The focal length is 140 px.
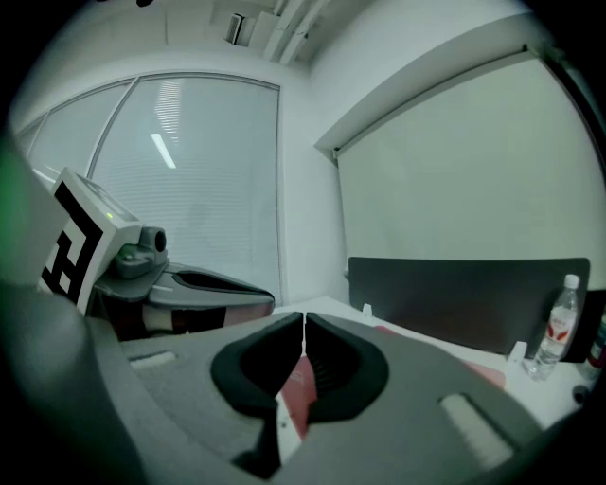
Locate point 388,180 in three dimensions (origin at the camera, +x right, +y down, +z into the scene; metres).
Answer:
(0.418, -0.294, 0.608)

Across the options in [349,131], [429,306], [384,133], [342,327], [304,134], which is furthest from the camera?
[304,134]

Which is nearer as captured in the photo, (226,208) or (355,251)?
(226,208)

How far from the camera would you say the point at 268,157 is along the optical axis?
78.0 cm

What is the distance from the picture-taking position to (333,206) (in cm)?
93.7

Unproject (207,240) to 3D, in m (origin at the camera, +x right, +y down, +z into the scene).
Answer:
(-0.457, -0.002, 0.613)

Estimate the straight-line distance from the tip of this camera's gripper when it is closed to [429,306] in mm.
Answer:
464

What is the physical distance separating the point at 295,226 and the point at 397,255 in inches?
21.43

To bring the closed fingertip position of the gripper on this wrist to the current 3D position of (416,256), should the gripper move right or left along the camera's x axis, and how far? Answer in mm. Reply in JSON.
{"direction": "right", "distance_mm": 488}

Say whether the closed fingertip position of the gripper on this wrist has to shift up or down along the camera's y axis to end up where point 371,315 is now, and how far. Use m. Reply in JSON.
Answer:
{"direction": "down", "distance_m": 0.257}

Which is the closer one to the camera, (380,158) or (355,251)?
(380,158)

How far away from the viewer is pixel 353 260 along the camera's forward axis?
60.8 centimetres

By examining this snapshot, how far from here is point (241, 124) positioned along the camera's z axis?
703 mm

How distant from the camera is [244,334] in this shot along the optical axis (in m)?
0.064

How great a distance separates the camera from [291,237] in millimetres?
791

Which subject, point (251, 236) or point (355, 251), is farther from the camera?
point (355, 251)

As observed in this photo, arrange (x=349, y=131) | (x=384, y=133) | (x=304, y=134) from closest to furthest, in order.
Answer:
(x=384, y=133)
(x=349, y=131)
(x=304, y=134)

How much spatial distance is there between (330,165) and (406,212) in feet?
2.109

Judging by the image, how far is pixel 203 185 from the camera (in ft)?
1.992

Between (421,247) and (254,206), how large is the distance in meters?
0.816

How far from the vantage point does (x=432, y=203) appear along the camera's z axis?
444 millimetres

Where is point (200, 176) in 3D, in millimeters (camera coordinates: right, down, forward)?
(-523, -325, 600)

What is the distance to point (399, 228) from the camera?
1.911 ft

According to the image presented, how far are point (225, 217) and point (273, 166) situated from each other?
1.348ft

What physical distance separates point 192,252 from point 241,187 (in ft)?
1.353

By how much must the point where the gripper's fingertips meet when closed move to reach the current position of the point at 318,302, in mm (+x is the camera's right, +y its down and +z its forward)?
(94, 298, 660)

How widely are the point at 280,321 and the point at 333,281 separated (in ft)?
2.872
